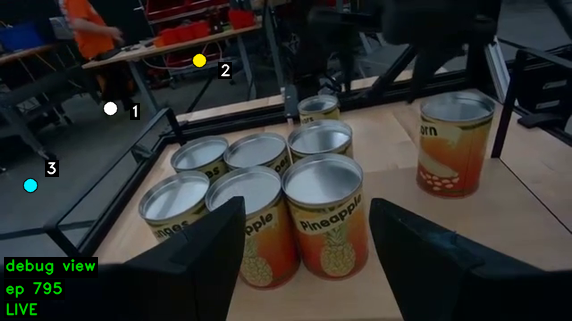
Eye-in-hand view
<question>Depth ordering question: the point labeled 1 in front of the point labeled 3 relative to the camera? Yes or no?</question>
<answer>no</answer>
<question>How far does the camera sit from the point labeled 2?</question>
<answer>The point labeled 2 sits 11.0 ft from the camera.</answer>
